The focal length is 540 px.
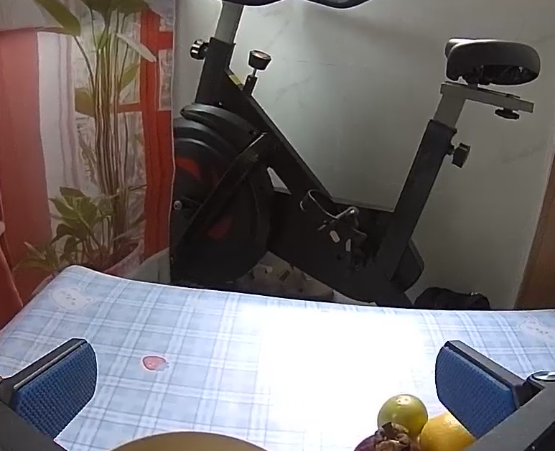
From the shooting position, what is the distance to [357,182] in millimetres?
1536

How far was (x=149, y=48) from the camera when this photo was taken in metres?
1.145

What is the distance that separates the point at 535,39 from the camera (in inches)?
46.65

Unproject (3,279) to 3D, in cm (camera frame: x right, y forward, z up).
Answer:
(-53.0, 94.7, -10.5)

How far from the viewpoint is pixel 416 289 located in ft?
5.001

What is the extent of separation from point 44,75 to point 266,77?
0.767m

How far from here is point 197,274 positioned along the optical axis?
151.0 cm

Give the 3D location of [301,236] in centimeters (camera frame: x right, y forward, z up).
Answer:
(5.9, 135.4, -2.8)

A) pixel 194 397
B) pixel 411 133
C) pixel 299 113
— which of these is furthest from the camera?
pixel 299 113

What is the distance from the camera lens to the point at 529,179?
1.316 metres

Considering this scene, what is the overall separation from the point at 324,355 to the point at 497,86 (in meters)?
0.813

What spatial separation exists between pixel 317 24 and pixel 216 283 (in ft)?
2.558

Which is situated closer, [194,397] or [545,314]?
[194,397]

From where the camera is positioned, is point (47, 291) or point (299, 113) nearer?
point (47, 291)

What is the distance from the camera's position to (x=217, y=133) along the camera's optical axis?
1338 millimetres

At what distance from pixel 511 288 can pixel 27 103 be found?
1.315 metres

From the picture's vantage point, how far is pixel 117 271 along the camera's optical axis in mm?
1236

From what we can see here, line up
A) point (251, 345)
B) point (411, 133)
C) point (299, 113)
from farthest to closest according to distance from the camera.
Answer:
point (299, 113) → point (411, 133) → point (251, 345)

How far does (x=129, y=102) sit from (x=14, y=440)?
1.148 meters

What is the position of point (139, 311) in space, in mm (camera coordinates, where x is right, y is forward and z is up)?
(-168, 639, -105)

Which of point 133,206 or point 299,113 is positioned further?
point 299,113

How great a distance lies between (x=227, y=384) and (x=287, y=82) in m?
1.159

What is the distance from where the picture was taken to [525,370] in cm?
55.8
